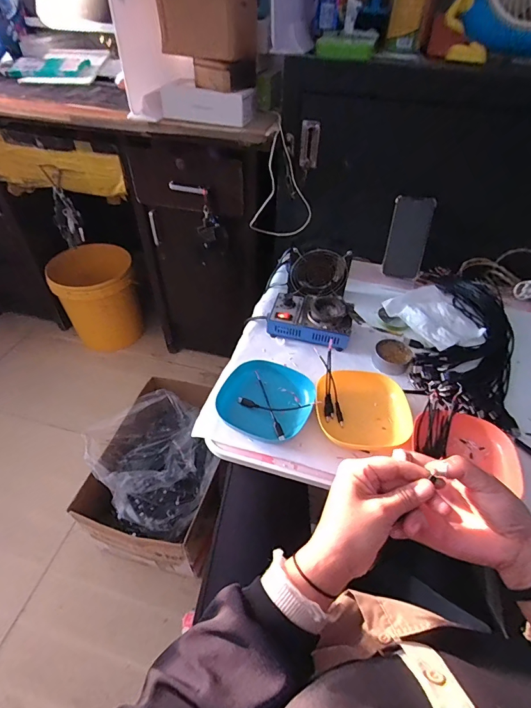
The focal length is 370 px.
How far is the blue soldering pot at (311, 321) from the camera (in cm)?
70.0
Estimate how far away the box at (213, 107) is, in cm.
75.1
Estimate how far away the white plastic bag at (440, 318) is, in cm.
74.0
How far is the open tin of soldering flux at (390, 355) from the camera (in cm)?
66.1
